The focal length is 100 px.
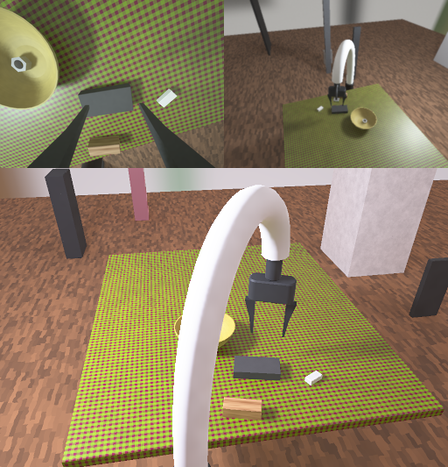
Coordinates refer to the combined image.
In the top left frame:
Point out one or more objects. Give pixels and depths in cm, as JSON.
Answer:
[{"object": "bowl", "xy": [35, 50], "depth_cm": 23.3}, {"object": "nut", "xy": [18, 65], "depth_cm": 23.8}, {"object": "block", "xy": [166, 98], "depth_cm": 26.0}, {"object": "box", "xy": [107, 100], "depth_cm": 25.0}]

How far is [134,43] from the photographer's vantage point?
231 millimetres

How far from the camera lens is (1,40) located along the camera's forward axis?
0.216 metres

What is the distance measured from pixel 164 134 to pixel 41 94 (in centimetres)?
26.7

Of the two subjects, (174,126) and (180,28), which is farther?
(174,126)

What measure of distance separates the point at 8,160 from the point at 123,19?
0.615 meters

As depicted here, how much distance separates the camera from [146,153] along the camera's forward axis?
130.3cm

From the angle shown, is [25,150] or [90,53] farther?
[25,150]

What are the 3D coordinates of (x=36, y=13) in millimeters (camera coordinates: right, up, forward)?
(-162, 151, 211)

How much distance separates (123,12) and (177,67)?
0.185 meters

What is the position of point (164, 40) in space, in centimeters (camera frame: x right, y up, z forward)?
(12.1, 10.0, 22.8)

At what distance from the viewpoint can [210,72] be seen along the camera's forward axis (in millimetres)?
254

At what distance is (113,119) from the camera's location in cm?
30.4

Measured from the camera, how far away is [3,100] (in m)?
0.222

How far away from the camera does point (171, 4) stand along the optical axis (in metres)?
0.205

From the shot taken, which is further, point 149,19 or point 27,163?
point 27,163

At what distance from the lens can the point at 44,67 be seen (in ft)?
0.807

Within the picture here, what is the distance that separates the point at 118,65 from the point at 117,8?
118mm
